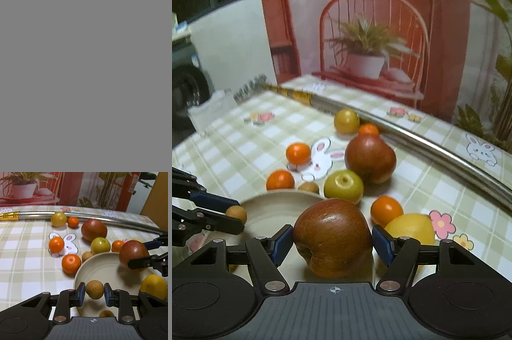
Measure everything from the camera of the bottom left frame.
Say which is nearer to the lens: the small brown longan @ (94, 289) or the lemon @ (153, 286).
The small brown longan sits closer.

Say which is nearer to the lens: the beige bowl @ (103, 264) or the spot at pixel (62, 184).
The beige bowl @ (103, 264) sits closer.

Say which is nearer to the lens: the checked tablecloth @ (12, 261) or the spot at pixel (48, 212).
The checked tablecloth @ (12, 261) sits closer.

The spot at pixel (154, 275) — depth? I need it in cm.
Looks like 19.3 centimetres.

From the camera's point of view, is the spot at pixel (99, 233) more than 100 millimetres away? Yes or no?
Yes

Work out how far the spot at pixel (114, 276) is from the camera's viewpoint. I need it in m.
I'd say 0.235 metres.

